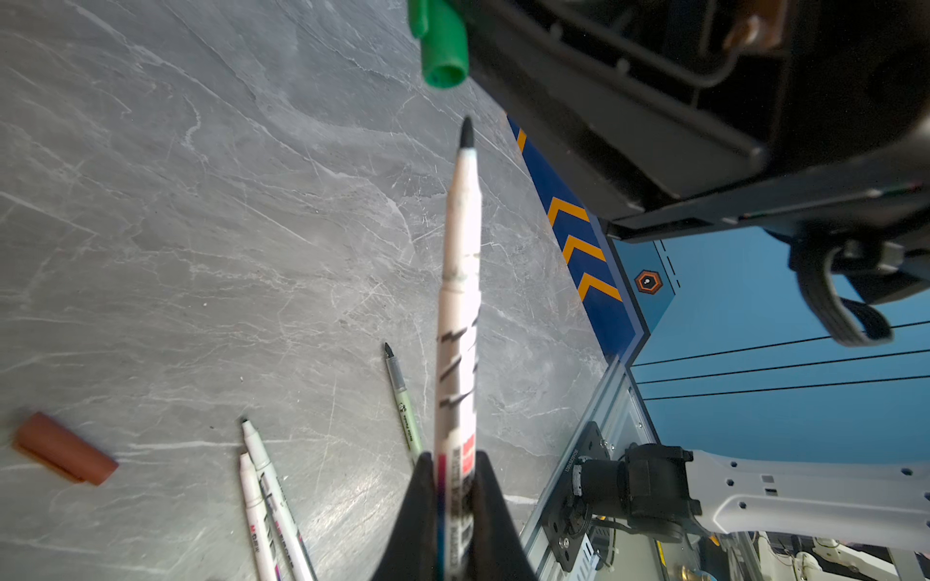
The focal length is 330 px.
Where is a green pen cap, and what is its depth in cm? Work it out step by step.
Position in the image: (437, 25)
Opposite edges: (420, 46), (466, 35)
Size in the image = sqrt((466 - 420)**2 + (46 - 35)**2) = 47 px
Actual size ~ 1.0 cm
Depth = focal length * actual size / size in the image = 330 * 1.0 / 47 = 7.0 cm
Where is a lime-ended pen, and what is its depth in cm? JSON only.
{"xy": [405, 408], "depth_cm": 29.1}
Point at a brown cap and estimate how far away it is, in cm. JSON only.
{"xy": [92, 466], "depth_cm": 16.0}
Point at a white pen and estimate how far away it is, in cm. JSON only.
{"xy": [292, 541], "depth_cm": 20.9}
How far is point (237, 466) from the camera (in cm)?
20.7
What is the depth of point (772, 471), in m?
0.31
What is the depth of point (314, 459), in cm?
23.8
